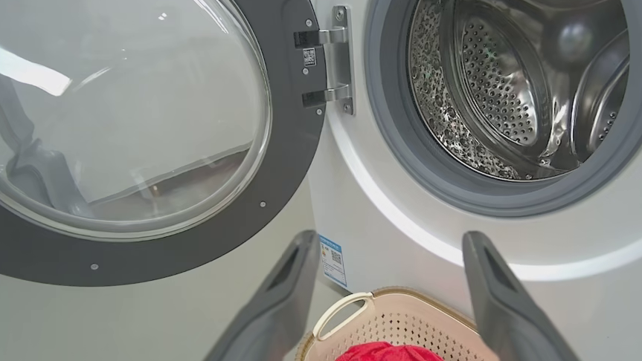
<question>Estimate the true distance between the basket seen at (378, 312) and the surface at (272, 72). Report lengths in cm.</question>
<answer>36.7</answer>
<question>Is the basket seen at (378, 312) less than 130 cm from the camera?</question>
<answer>yes</answer>
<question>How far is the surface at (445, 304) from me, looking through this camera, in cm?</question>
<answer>50.1</answer>
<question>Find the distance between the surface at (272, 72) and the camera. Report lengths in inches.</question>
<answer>18.3</answer>
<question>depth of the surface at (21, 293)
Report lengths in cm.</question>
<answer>86.0</answer>
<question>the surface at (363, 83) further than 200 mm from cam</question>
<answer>yes</answer>
